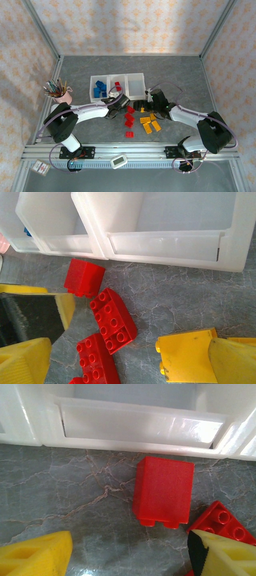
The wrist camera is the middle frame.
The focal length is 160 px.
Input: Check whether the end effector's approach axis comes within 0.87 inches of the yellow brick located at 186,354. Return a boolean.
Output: False
